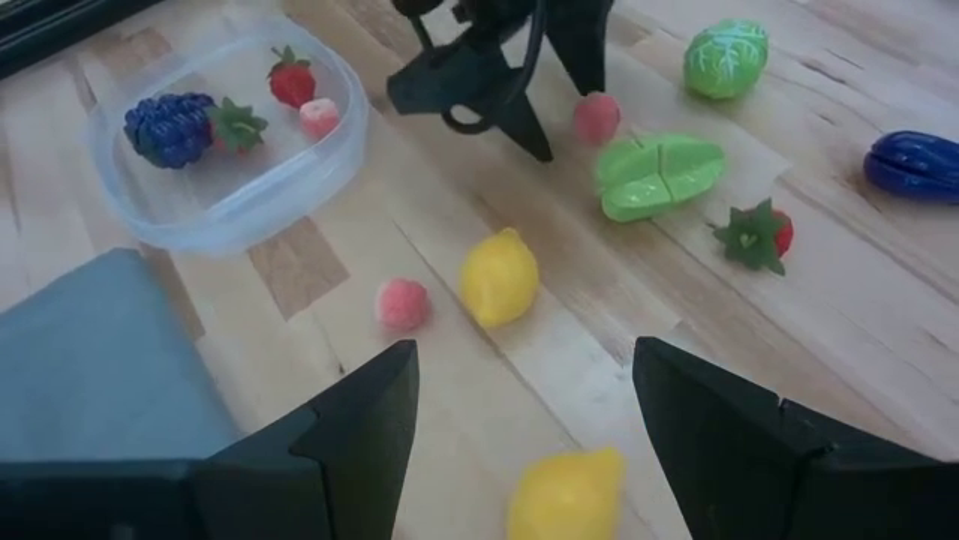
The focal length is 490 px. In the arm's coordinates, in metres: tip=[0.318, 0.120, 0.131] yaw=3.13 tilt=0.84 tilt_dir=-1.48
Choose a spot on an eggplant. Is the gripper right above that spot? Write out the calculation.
Eggplant: at (910, 165)
Where the gripper would land: (537, 447)
Offset right in the picture ≈ 0.211 m
Offset up in the picture ≈ 0.142 m
Picture right, in the arm's axes = (cos(yaw), sin(yaw)) = (cos(3.13), sin(3.13)) = (-1.000, 0.012)
Picture up, in the arm's axes = (-sin(yaw), cos(yaw)) = (-0.012, -1.000)
Move = offset right · picture right + offset up · picture up = 0.211 · (-1.000, 0.012) + 0.142 · (-0.012, -1.000) = (-0.213, -0.139) m
Target = tip + move = (0.318, 0.120) + (-0.213, -0.139) = (0.105, -0.019) m
Distance to move = √((-0.213)² + (-0.139)²) = 0.254 m
Lined up (within 0.02 m)? 0.254 ≥ 0.02, so no
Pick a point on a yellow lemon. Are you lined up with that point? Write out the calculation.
Yellow lemon: at (501, 272)
Where the gripper would land: (537, 447)
Offset right in the picture ≈ -0.015 m
Offset up in the picture ≈ 0.081 m
Picture right, in the arm's axes = (cos(yaw), sin(yaw)) = (cos(3.13), sin(3.13)) = (-1.000, 0.012)
Picture up, in the arm's axes = (-sin(yaw), cos(yaw)) = (-0.012, -1.000)
Move = offset right · picture right + offset up · picture up = -0.015 · (-1.000, 0.012) + 0.081 · (-0.012, -1.000) = (0.014, -0.081) m
Target = tip + move = (0.318, 0.120) + (0.014, -0.081) = (0.332, 0.039) m
Distance to move = √(0.014² + (-0.081)²) = 0.082 m
Lined up (within 0.02 m)? 0.082 ≥ 0.02, so no
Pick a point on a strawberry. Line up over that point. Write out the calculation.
Strawberry: at (291, 77)
Where the gripper would land: (537, 447)
Offset right in the picture ≈ -0.165 m
Offset up in the picture ≈ 0.251 m
Picture right, in the arm's axes = (cos(yaw), sin(yaw)) = (cos(3.13), sin(3.13)) = (-1.000, 0.012)
Picture up, in the arm's axes = (-sin(yaw), cos(yaw)) = (-0.012, -1.000)
Move = offset right · picture right + offset up · picture up = -0.165 · (-1.000, 0.012) + 0.251 · (-0.012, -1.000) = (0.162, -0.253) m
Target = tip + move = (0.318, 0.120) + (0.162, -0.253) = (0.480, -0.133) m
Distance to move = √(0.162² + (-0.253)²) = 0.300 m
Lined up already (within 0.02 m)? 0.300 ≥ 0.02, so no
